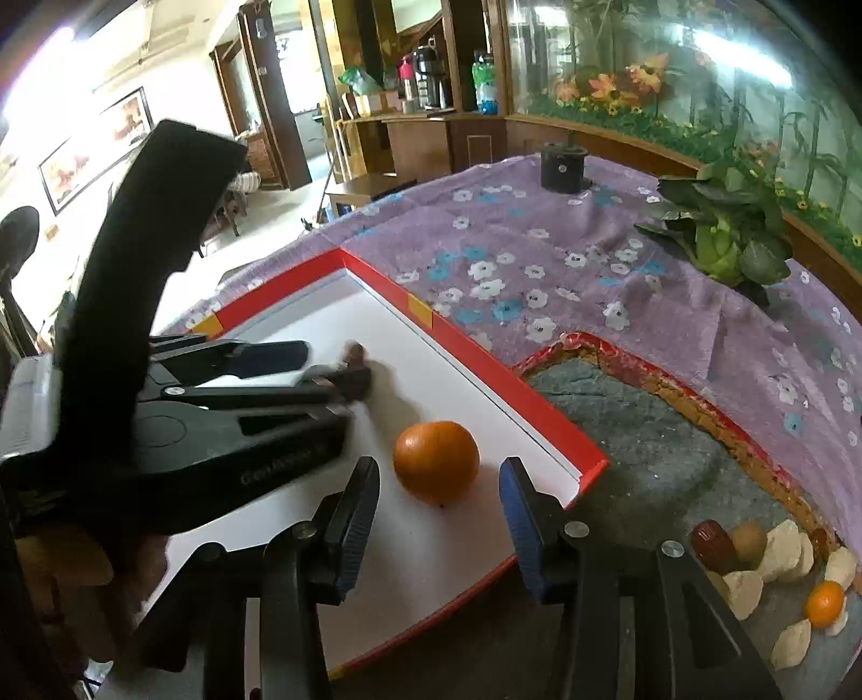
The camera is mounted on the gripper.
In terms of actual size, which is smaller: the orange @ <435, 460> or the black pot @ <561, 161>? orange
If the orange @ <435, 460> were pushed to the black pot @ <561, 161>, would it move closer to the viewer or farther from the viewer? farther
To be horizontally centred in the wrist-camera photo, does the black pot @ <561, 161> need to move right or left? left
